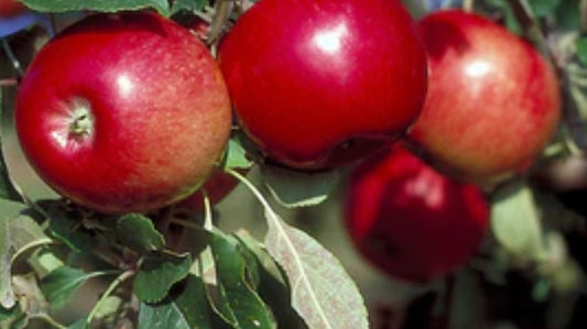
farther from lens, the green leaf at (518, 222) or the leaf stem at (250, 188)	green leaf
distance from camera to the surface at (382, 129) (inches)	26.7
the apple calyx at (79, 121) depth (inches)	25.9
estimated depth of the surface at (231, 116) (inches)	26.8
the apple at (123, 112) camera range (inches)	25.7
